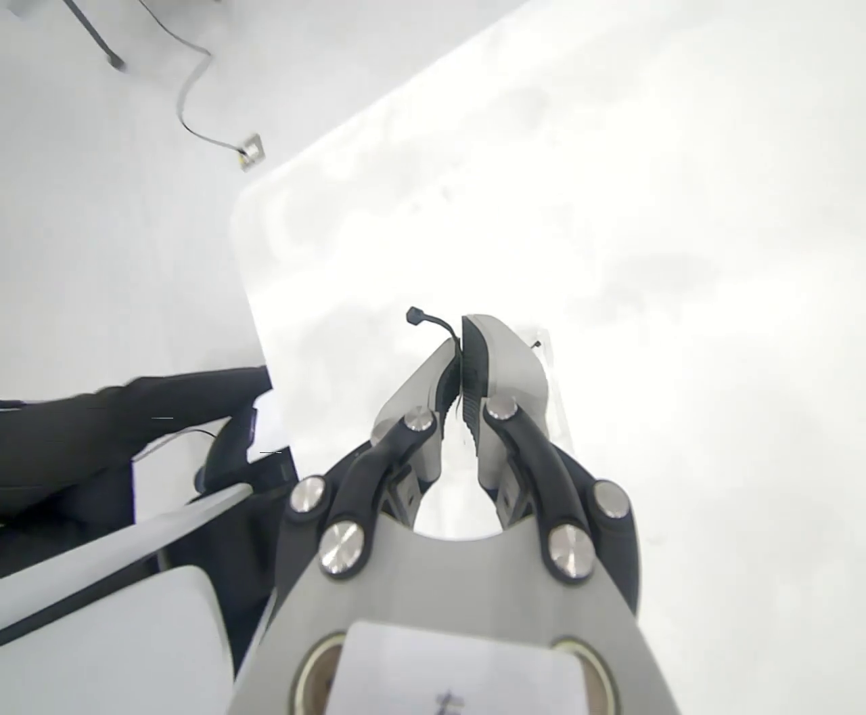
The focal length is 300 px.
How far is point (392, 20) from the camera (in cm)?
112.3
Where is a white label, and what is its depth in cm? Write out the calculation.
Location: (392, 669)
Edges: (338, 668), (581, 668)
Span in pixels = 581 − 338 = 243 px
Physical span ≈ 3.5 cm
Depth = focal length × physical span ÷ span in pixels = 300 × 3.5 ÷ 243 = 4.3 cm
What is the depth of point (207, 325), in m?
1.262
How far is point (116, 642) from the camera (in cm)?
23.0
